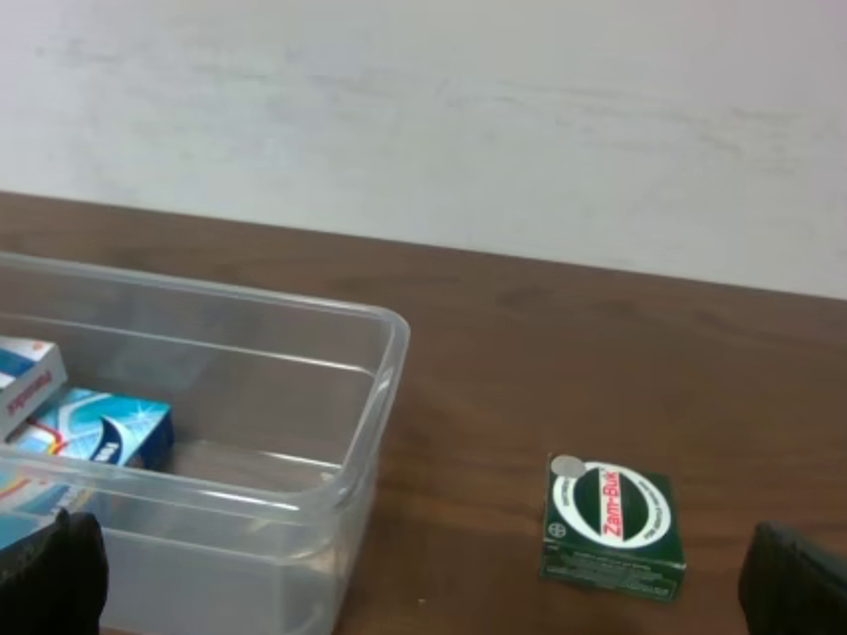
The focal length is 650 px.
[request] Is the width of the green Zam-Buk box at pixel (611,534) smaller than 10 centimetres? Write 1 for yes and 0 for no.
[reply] 1
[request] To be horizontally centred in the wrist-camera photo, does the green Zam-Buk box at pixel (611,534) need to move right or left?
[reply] left
